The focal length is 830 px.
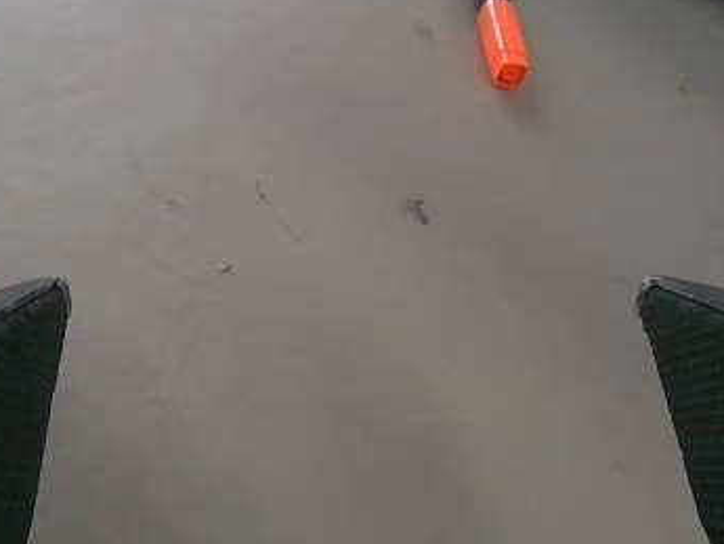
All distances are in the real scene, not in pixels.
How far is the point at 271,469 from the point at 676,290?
76 millimetres

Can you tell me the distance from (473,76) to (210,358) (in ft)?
0.413

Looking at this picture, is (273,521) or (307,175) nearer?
(273,521)

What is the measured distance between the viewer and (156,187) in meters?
0.181

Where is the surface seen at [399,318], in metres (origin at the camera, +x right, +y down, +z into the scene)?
(0.008, 0.010, 0.176)

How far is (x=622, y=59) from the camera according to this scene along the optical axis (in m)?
0.269

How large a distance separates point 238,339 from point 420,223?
5.6cm

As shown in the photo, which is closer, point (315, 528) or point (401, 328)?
point (315, 528)

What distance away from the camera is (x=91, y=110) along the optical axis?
191mm

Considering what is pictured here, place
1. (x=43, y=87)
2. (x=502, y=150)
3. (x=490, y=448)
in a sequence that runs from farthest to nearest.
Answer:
(x=502, y=150), (x=43, y=87), (x=490, y=448)

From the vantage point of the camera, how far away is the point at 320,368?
16.2cm

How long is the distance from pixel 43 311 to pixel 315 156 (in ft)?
0.393

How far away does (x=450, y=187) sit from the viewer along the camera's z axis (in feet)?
0.679

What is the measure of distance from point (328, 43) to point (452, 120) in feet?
0.136

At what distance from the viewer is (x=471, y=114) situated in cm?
22.9

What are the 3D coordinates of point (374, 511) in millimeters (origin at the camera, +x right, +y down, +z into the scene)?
(2, 42, 146)

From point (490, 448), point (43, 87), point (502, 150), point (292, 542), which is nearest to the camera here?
point (292, 542)

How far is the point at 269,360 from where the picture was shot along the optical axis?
0.160 metres

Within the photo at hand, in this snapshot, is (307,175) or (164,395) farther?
(307,175)

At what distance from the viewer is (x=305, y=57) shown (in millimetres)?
225

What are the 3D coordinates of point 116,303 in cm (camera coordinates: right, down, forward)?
(-4.8, 0.6, 15.9)

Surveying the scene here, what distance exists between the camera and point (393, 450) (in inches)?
6.10

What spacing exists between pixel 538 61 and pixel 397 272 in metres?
0.105
